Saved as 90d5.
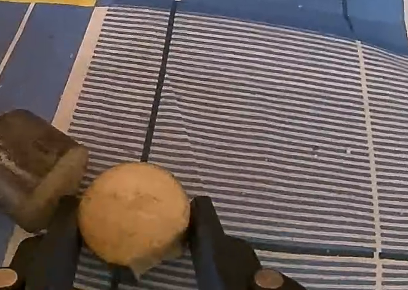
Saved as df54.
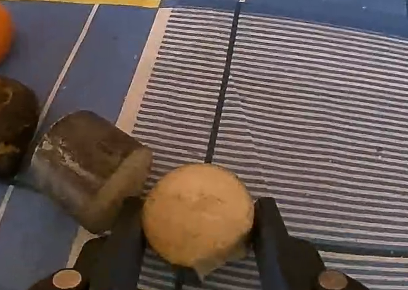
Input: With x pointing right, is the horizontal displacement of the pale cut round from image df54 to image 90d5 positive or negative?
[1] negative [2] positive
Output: [1]
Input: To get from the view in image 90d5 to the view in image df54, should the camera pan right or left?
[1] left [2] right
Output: [1]
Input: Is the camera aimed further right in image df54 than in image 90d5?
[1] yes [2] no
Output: [2]
